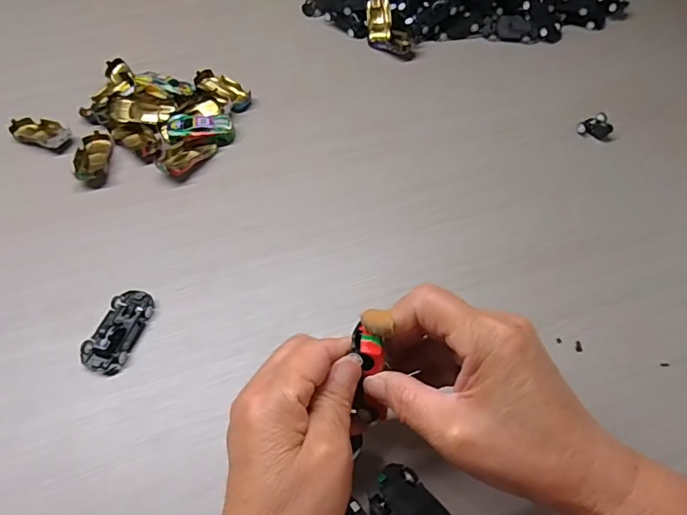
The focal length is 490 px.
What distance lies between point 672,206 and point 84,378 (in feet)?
1.77

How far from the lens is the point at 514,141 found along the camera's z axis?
498 millimetres

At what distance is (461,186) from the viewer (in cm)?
46.8

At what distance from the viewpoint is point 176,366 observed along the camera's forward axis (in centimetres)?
35.1

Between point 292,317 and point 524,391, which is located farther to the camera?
point 292,317

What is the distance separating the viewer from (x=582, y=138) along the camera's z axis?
495 mm

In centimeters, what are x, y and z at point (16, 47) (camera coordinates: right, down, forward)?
(-41.7, -26.7, 62.6)

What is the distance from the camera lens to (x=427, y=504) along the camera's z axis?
28.6 cm

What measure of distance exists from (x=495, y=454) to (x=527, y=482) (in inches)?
0.68

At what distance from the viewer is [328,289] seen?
38.9cm

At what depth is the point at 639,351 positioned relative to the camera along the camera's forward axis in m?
0.36

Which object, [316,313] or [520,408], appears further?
[316,313]

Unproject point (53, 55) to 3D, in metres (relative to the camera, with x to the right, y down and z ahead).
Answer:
(-0.361, -0.251, 0.613)

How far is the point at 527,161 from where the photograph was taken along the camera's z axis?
1.583 ft

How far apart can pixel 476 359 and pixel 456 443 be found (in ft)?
0.13

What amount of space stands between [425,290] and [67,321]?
288 millimetres

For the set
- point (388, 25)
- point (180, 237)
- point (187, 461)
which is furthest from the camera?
point (388, 25)

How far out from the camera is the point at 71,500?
0.30m

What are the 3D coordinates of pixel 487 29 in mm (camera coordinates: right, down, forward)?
(175, -277, 597)

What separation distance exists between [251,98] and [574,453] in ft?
1.48

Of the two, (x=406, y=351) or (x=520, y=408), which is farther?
(x=406, y=351)

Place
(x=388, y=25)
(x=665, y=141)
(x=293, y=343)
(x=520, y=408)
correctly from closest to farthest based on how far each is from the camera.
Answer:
(x=520, y=408) → (x=293, y=343) → (x=665, y=141) → (x=388, y=25)

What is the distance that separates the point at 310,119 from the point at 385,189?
0.13m
